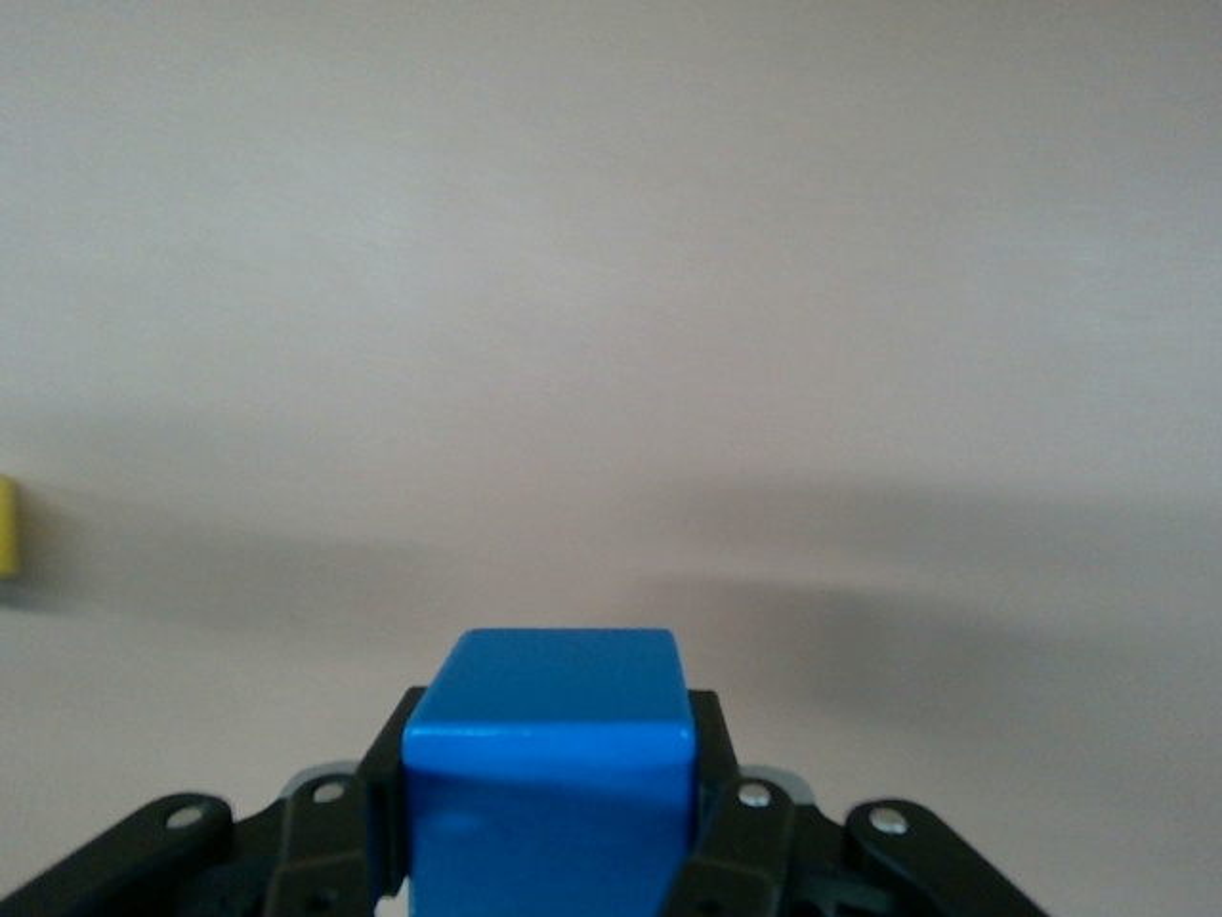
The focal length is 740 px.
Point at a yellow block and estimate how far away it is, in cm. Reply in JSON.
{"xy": [10, 562], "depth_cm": 36.8}
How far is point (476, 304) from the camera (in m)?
0.334
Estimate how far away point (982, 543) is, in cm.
33.0
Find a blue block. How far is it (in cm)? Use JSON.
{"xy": [548, 740], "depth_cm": 12.5}
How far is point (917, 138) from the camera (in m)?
0.309
